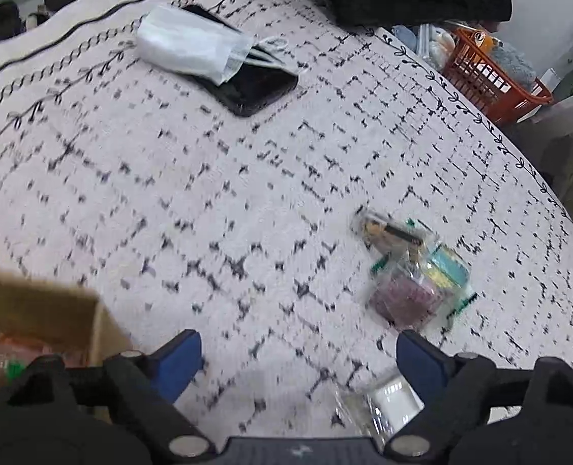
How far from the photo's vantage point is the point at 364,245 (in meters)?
0.283

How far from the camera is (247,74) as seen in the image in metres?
0.312

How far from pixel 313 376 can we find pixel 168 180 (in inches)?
6.47

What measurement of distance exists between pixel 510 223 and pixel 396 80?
7.90 inches

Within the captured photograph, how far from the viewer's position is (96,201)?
0.763 feet

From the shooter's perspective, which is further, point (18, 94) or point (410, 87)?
point (410, 87)

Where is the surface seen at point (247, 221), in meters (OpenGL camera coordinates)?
(-0.027, 0.007, -0.261)

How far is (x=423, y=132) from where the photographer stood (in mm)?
373

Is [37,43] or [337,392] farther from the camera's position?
[37,43]

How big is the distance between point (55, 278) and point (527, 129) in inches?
26.23

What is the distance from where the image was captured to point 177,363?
0.384ft

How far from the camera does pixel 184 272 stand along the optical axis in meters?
0.233

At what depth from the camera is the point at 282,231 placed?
265 millimetres

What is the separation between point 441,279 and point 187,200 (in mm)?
188

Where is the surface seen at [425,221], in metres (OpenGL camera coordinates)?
(0.121, 0.010, -0.315)

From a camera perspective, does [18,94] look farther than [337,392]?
Yes

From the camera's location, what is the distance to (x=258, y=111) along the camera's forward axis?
31.1 centimetres

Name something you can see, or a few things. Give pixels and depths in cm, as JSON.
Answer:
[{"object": "phone", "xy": [249, 84], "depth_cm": 31.0}, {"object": "cardboard box", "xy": [16, 303], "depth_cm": 12.7}, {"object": "red basket", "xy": [493, 74], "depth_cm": 40.2}, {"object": "white face mask", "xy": [187, 42], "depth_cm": 27.8}]
